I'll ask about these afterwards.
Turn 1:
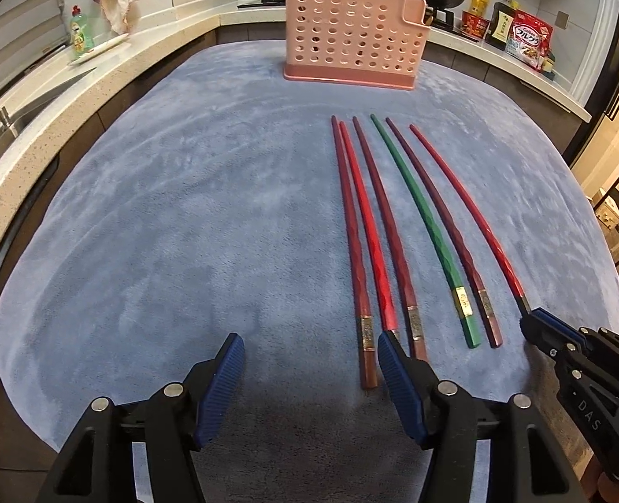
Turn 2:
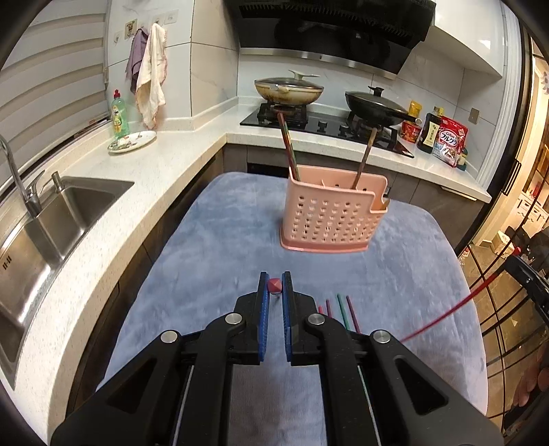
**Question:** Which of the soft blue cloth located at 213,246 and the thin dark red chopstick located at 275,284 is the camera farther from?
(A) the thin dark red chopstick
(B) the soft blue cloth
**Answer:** (B)

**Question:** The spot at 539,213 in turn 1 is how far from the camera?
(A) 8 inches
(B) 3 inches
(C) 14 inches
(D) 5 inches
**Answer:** (A)

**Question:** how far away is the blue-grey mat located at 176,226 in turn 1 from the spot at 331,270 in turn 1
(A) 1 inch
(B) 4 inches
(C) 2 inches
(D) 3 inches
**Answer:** (B)

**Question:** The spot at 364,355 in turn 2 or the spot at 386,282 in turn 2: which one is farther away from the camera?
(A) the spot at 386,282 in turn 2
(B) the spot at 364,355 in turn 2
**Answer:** (A)

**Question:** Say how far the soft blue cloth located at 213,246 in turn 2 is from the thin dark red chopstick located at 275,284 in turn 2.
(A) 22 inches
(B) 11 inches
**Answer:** (B)

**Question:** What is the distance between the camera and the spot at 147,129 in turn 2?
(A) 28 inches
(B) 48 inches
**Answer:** (A)

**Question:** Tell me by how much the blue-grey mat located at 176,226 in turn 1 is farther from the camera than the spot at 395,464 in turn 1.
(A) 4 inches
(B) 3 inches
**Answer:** (B)

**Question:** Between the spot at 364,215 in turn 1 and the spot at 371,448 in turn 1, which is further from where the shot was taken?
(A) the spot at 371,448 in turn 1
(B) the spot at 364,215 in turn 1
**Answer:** (B)

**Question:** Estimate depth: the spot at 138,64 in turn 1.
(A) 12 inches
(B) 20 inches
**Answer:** (A)

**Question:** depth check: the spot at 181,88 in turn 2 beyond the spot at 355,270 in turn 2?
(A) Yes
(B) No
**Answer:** (A)

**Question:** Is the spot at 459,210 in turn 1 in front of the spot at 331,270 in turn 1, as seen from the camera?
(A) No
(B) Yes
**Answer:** (A)

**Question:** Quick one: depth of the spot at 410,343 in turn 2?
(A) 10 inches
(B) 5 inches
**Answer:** (A)

